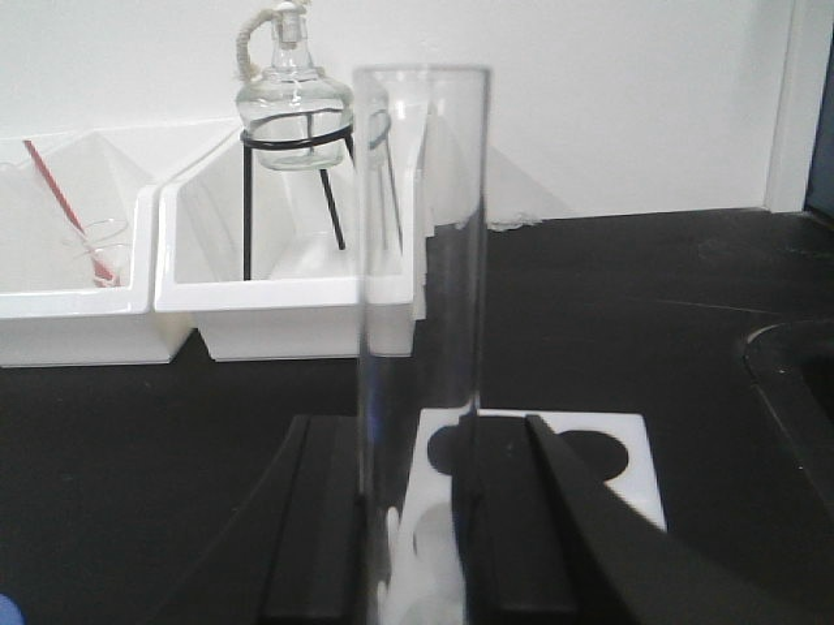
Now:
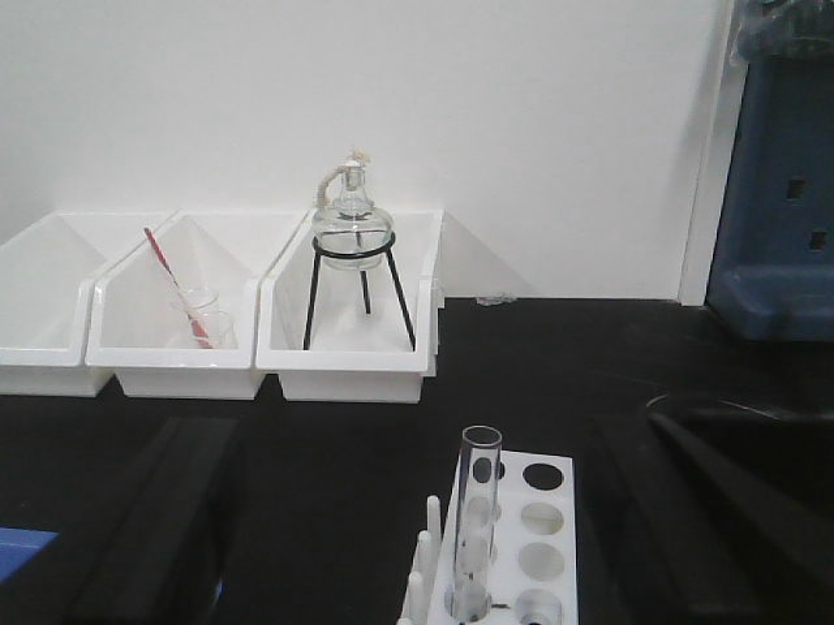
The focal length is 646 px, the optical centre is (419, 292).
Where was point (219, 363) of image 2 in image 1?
[101, 308]
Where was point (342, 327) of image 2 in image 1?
[305, 267]
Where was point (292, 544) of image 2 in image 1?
[185, 583]
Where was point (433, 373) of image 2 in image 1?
[422, 310]
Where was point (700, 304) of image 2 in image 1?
[798, 209]
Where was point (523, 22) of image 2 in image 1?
out of view
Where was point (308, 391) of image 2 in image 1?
[244, 345]
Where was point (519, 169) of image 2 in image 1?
[536, 31]
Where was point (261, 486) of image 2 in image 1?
[154, 487]
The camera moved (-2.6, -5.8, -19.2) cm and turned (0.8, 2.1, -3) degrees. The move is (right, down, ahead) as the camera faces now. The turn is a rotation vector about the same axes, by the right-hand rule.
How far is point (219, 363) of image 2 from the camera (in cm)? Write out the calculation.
Match in image 1: (101, 308)
Lens distortion: small
Without the rotation = (101, 308) rotated by (-0.8, -2.1, 3) degrees = (70, 300)
Disparity in x = 70 - 219 = -149 px
Pixels from centre = 70 - 419 = -349 px
Depth = (focal length × move right - pixels from centre × move ahead) / disparity = (646 × (-2.6) - (-349) × (-19.2)) / (-149) = (-1679.6 - 6700.8) / (-149) = -8380.4 / (-149) = 56.2 cm
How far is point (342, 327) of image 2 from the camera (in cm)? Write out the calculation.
Match in image 1: (305, 267)
Lens distortion: small
Without the rotation = (305, 267) rotated by (-0.8, -2.1, 3) degrees = (282, 269)
Disparity in x = 282 - 342 = -60 px
Pixels from centre = 282 - 419 = -137 px
Depth = (focal length × move right - pixels from centre × move ahead) / disparity = (646 × (-2.6) - (-137) × (-19.2)) / (-60) = (-1679.6 - 2630.4) / (-60) = -4310 / (-60) = 71.8 cm
